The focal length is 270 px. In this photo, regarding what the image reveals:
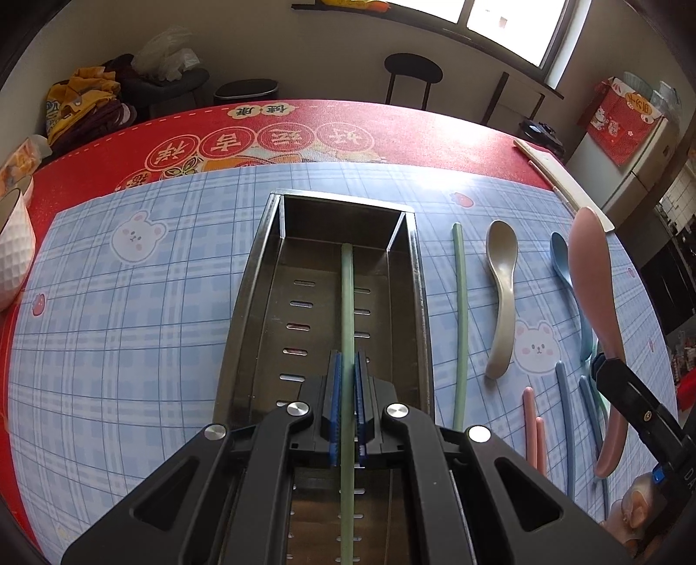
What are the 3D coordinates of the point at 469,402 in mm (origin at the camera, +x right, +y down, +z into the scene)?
(81, 74, 151)

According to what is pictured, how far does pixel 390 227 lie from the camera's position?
183mm

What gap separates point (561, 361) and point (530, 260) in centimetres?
11.3

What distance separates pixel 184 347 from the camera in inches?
5.58

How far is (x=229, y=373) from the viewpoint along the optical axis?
0.340 ft

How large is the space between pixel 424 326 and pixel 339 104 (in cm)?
38.8

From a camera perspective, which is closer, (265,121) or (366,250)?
(366,250)

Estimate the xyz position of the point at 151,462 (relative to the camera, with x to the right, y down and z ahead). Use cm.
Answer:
(-11.4, 10.2, 10.0)

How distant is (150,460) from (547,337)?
311mm

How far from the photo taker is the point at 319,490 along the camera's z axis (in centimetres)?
11.4

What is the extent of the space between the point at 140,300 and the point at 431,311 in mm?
210

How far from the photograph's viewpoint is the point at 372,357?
0.519 ft

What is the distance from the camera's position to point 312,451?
0.220ft

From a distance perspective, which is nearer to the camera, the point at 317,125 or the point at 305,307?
the point at 305,307

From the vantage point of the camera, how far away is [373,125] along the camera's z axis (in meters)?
0.324

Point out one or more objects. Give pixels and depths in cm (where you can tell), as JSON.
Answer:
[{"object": "red tablecloth", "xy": [435, 134], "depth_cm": 34.5}, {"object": "beige spoon", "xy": [502, 295], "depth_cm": 17.7}, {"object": "long stainless steel tray", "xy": [418, 278], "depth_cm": 14.4}, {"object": "thin matte green chopstick", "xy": [346, 304], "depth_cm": 14.4}, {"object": "table", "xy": [86, 330]}]

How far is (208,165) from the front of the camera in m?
0.234

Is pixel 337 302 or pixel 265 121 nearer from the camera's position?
pixel 337 302
